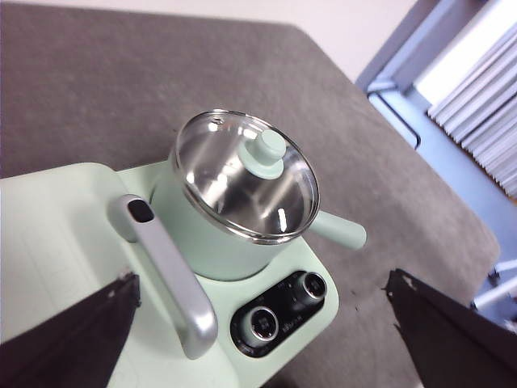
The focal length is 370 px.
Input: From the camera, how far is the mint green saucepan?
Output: 364 mm or so.
